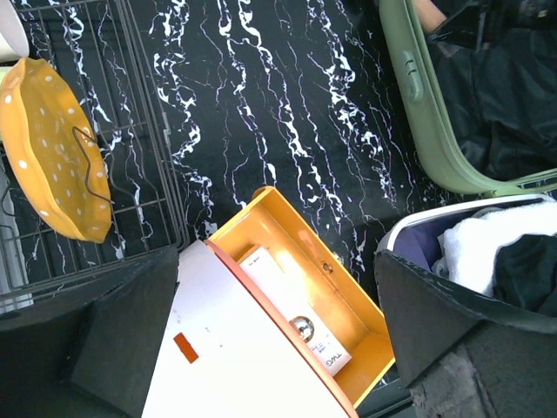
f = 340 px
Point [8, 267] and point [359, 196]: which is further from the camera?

point [359, 196]

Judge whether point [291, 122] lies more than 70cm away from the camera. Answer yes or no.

No.

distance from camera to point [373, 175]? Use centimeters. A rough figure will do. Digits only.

57

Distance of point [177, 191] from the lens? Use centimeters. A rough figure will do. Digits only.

48

